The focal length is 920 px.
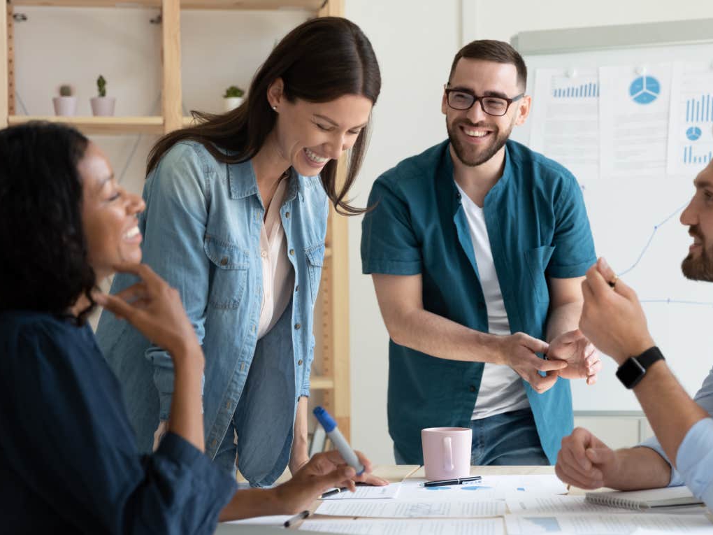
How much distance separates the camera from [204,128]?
1.88 metres

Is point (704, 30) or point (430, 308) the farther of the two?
point (704, 30)

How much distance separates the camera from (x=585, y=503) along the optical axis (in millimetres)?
1489

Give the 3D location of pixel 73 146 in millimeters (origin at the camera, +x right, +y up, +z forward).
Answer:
(-331, 142, 1099)

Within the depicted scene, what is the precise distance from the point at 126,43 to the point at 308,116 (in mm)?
2157

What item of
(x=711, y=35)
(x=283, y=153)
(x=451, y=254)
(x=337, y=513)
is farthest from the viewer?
(x=711, y=35)

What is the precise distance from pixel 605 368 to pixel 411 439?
44.9 inches

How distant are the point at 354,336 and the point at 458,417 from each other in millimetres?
1598

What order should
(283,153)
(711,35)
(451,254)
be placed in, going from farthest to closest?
(711,35) → (451,254) → (283,153)

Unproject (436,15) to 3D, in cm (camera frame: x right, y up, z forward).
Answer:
(32, 102, 373)

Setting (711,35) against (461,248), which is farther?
(711,35)

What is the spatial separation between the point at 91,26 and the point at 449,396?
226 cm

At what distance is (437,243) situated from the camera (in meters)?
2.29

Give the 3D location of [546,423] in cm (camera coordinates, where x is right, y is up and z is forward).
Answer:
(45, -37, 217)

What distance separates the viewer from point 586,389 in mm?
3194

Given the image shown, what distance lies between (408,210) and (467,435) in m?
0.83

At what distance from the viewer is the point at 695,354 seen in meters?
3.13

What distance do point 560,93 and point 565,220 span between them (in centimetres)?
105

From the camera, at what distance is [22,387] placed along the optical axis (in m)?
0.98

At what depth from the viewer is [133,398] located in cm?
175

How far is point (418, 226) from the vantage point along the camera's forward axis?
7.60ft

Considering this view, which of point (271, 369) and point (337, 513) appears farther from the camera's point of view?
point (271, 369)

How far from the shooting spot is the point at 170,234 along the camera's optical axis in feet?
5.54
